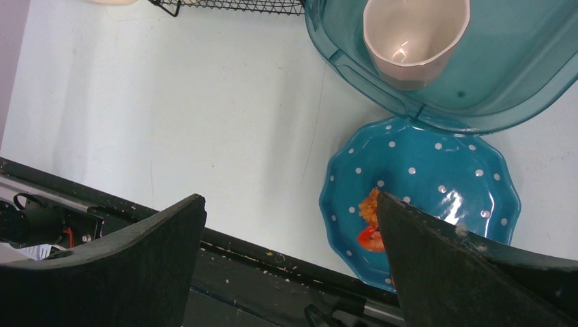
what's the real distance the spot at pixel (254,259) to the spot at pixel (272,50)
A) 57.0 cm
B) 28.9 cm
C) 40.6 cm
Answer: B
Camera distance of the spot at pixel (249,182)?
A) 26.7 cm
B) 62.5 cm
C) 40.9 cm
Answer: C
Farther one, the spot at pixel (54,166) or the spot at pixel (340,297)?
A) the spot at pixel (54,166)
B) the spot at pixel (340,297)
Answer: A
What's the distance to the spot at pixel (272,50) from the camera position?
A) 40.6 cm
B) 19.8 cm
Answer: A
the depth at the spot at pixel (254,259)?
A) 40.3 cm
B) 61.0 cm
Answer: A
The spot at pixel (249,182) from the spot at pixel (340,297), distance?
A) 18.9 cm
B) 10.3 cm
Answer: A
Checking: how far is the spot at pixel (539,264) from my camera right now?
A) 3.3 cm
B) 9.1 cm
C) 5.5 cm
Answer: C
